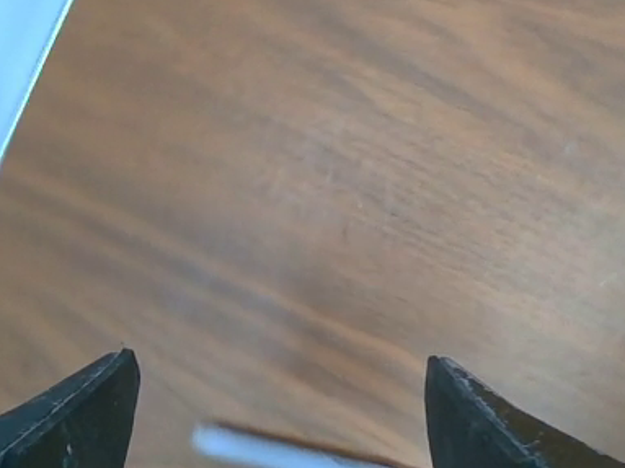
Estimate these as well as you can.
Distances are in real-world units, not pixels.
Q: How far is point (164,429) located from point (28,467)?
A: Approximately 0.179 metres.
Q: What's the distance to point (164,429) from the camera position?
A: Approximately 0.260 metres.
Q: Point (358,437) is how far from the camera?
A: Approximately 0.251 metres.
